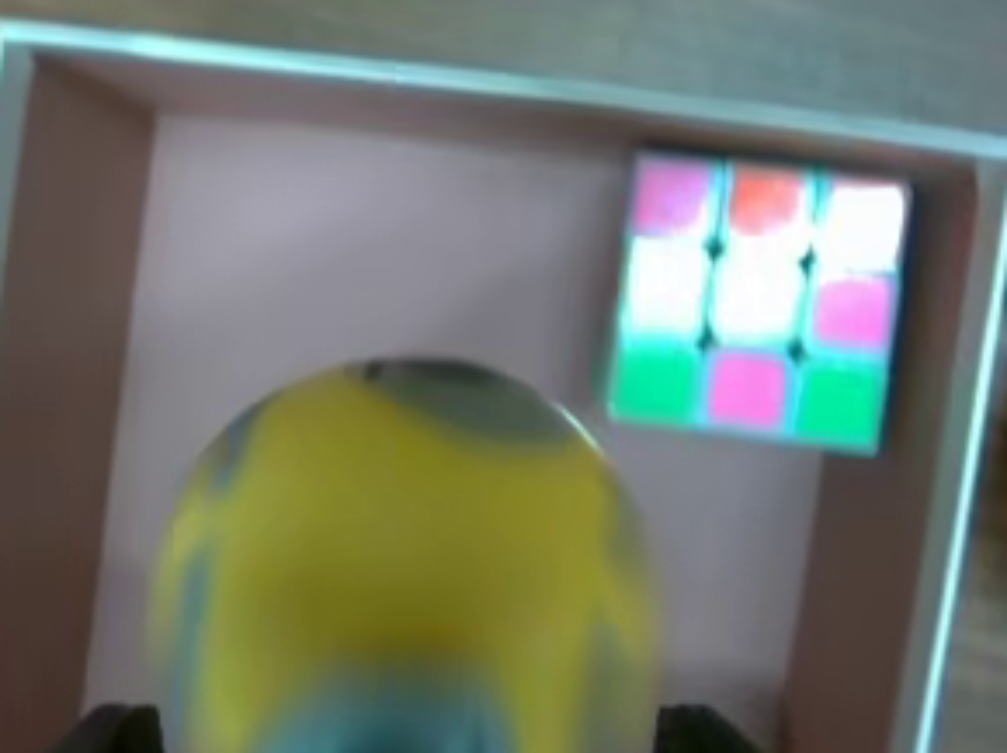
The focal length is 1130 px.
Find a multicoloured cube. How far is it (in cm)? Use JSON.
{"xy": [755, 331], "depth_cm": 23.4}
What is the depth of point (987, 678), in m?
0.284
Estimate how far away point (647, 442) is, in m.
0.294
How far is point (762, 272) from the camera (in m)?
0.234
